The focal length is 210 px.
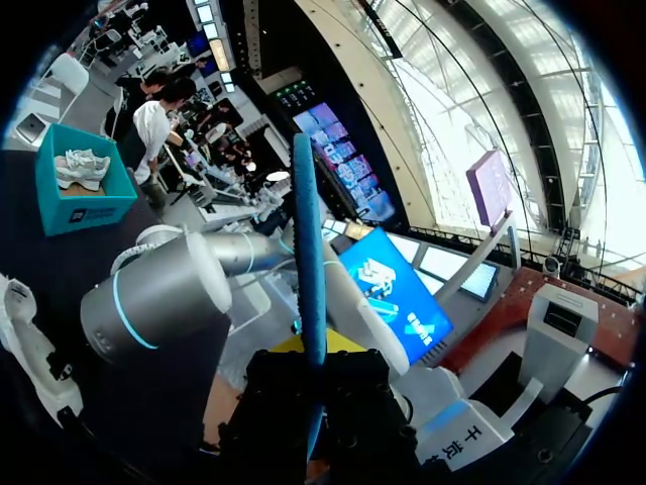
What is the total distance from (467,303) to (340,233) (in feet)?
15.545

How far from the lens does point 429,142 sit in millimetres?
4435

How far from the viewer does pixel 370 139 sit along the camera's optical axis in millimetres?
5442

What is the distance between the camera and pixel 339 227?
6.875 meters

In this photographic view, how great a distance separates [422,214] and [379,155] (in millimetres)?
2170

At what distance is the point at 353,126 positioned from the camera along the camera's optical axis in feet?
18.318

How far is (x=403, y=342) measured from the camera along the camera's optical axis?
141.4 centimetres

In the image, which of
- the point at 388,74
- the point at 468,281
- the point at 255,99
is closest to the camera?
the point at 468,281

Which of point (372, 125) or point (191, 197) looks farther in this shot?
point (372, 125)

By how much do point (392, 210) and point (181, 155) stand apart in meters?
6.014

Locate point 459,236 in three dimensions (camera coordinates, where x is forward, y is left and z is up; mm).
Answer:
(4390, -3353, 255)

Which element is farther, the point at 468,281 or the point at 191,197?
the point at 468,281

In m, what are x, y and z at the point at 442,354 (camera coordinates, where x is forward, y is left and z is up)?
(1.884, -1.352, -1.187)

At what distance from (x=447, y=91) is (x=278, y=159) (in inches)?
203.83

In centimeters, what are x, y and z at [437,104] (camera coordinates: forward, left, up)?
(373.0, -280.9, 344.7)

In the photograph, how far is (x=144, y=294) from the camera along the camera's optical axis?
0.454ft

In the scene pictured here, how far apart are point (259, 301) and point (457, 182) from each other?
512.3 cm

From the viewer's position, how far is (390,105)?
4551 mm

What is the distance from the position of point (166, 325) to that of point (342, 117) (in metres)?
6.826

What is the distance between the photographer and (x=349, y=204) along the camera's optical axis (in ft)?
21.420

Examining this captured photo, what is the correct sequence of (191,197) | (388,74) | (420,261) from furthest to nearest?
(388,74) > (420,261) > (191,197)

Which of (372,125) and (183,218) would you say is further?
(372,125)

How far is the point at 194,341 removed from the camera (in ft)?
2.003
